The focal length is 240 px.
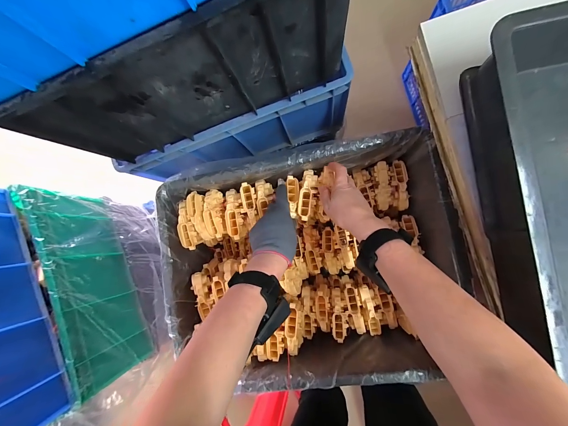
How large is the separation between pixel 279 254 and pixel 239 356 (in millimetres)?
138

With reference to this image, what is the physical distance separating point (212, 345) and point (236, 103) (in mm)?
380

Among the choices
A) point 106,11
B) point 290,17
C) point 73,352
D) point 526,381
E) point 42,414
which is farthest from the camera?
point 73,352

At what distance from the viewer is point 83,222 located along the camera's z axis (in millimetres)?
591

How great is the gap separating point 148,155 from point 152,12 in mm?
303

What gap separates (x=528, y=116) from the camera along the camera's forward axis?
323 mm

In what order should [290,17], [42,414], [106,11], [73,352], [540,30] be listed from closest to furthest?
[106,11] < [290,17] < [540,30] < [42,414] < [73,352]

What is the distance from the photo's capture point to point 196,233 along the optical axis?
0.500 metres

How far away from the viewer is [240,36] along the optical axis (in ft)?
1.007

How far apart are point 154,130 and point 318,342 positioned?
524 millimetres

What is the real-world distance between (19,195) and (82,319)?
306mm

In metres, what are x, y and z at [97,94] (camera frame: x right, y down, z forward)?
(-0.241, -0.153, 0.315)

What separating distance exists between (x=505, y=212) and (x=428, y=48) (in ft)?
0.813

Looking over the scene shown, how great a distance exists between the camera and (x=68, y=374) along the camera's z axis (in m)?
0.484

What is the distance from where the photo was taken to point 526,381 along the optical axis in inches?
7.53

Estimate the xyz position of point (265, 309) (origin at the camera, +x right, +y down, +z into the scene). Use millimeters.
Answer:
(-23, 121, 306)

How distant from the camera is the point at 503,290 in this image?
1.040ft

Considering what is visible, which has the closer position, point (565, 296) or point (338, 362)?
point (565, 296)

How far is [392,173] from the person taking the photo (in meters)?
0.513

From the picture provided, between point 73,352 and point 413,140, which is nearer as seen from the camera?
point 413,140

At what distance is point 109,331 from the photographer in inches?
22.85

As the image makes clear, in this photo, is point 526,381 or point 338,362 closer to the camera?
point 526,381

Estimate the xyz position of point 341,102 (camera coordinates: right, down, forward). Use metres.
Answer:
(0.127, -0.248, 0.544)
